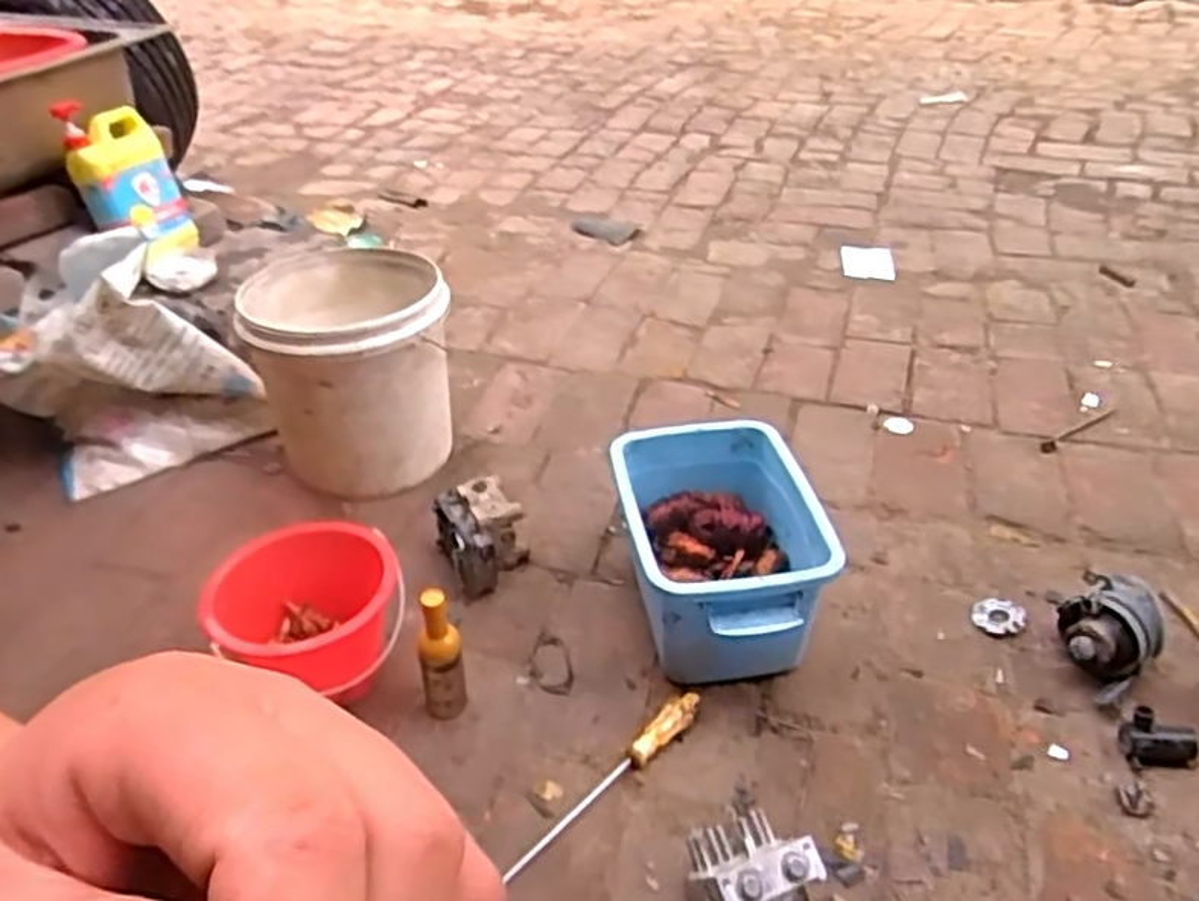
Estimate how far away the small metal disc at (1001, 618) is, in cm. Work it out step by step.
Edge pixels: (970, 618), (1026, 618)
True size ≈ 6.2 cm
Size in the image = 1026 - 970 = 56 px
Focal length ≈ 910 px
Depth = focal length · true size / size in the image = 910 · 6.2 / 56 = 100.8 cm
